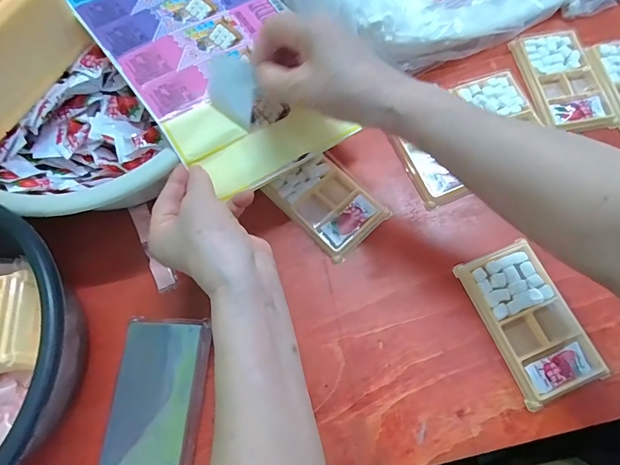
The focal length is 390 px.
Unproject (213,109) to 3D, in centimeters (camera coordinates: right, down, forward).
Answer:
(-8.3, -10.6, 34.5)

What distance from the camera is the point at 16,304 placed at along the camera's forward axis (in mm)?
352

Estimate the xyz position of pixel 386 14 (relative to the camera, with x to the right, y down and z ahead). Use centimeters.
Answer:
(8.2, -23.1, 41.4)

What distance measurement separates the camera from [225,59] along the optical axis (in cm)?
36.3

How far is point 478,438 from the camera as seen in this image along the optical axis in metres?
0.329

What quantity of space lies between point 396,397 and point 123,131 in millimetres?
358

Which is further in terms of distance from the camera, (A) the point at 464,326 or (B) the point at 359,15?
(B) the point at 359,15

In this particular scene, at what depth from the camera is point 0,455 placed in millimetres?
268

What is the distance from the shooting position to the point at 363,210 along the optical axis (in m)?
0.403

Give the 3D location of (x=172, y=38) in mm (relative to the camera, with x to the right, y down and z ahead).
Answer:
(-124, -177, 366)

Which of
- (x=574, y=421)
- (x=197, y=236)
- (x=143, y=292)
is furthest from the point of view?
(x=143, y=292)

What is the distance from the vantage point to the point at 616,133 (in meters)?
0.417

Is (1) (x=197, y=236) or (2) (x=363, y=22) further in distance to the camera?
(2) (x=363, y=22)

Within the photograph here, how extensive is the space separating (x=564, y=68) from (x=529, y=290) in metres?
0.276

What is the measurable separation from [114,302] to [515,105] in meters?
0.471

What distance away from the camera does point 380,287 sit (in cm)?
38.3

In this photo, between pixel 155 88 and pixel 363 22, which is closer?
pixel 155 88

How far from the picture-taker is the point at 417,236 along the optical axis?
402mm

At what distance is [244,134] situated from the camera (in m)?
0.354

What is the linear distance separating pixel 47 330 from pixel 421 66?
0.439 m

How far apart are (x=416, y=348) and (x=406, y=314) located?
3.2 cm

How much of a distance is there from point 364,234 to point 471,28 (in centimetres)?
28.0

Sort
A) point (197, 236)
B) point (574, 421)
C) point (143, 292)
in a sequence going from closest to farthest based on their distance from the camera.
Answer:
point (197, 236)
point (574, 421)
point (143, 292)
